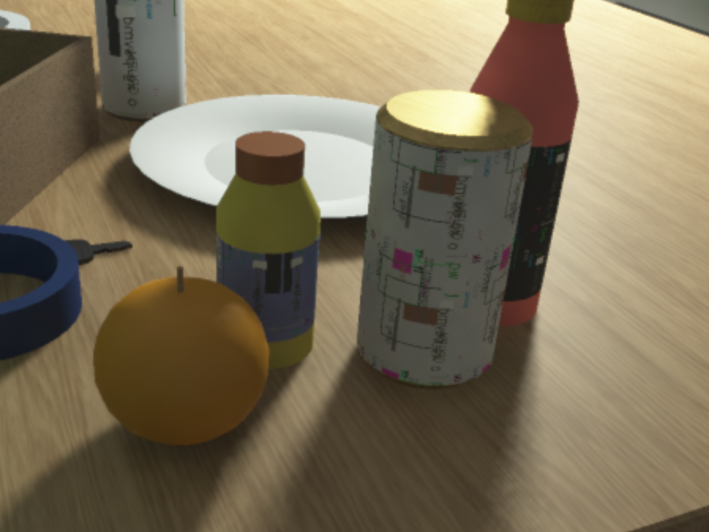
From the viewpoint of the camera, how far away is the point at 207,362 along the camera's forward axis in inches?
12.62

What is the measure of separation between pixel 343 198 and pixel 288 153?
207 mm

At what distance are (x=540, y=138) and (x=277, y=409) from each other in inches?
6.79

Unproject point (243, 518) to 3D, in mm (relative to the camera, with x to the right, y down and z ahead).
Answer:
(-41, 93, 320)

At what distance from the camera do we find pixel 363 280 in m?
0.399

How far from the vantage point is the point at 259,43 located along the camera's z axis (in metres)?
0.919

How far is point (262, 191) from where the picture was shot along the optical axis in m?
0.370

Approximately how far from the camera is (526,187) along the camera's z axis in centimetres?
41.6

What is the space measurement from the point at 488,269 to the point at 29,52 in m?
0.404

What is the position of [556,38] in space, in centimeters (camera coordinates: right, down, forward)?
(9.1, -10.2, 39.7)

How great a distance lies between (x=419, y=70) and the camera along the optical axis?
2.859ft

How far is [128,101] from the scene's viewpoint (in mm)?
673

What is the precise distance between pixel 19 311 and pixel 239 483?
13.5 cm

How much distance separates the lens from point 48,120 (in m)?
0.556

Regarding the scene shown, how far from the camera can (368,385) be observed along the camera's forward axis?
1.307ft

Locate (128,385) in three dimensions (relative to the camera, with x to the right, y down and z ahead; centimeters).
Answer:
(-8.3, 4.4, 32.0)
